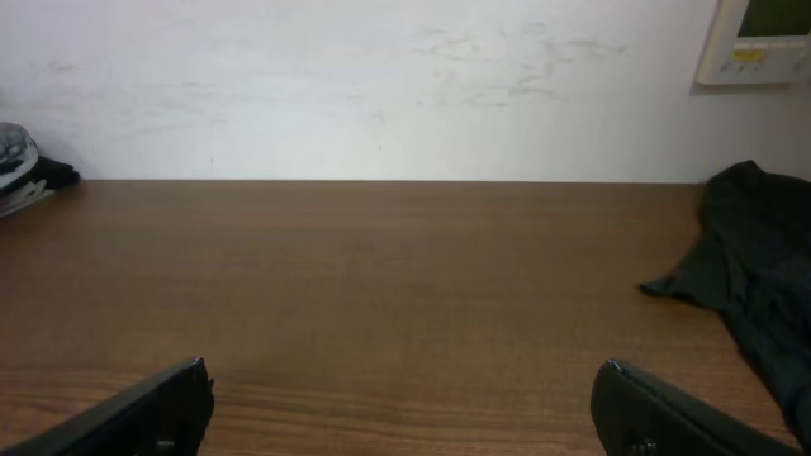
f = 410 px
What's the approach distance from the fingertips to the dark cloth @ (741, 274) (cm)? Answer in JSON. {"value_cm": 25.6}
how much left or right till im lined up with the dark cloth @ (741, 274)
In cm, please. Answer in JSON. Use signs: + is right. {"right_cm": 31.4}
